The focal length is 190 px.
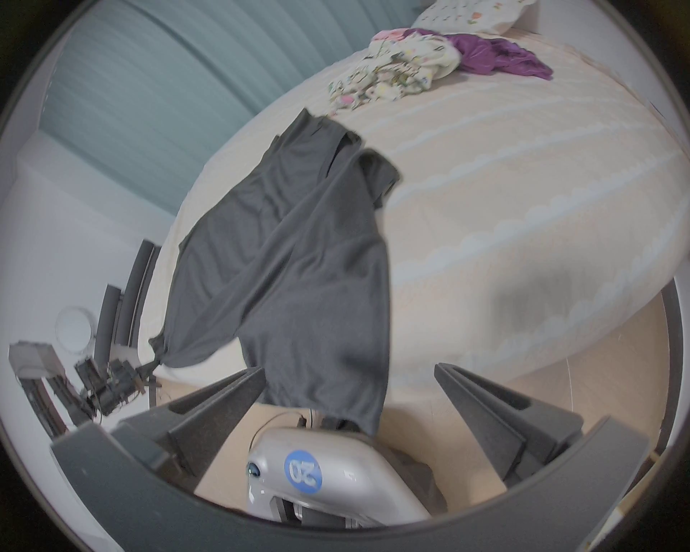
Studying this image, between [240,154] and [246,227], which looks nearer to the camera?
[246,227]

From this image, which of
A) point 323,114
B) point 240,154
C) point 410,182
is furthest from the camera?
point 240,154

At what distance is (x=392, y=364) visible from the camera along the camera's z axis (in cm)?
12.5

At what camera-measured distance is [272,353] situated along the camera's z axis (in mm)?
166

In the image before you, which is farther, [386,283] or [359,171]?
[359,171]

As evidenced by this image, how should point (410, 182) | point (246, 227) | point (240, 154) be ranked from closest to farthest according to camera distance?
point (410, 182) → point (246, 227) → point (240, 154)

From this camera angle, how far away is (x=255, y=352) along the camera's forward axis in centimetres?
17.6

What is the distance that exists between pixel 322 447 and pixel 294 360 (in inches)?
11.29

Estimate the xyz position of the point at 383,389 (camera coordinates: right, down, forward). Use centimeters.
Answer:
(3.0, 8.5, 12.6)

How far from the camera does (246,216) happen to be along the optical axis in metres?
0.290

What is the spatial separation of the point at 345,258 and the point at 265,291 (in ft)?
0.302

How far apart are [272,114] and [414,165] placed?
835 millimetres

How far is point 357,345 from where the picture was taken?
5.37 inches

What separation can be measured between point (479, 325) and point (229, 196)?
50.9cm

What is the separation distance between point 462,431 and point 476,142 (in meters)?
0.262

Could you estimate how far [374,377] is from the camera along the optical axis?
0.128 metres

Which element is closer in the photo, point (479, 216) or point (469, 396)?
point (469, 396)

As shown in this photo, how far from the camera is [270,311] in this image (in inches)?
6.68

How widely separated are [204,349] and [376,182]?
0.324m

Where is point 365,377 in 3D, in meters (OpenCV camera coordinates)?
(0.016, 0.076, 0.130)

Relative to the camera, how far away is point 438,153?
16.4cm

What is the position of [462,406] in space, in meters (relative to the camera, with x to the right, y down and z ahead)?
(0.051, 0.056, 0.062)

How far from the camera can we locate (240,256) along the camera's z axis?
24.9cm
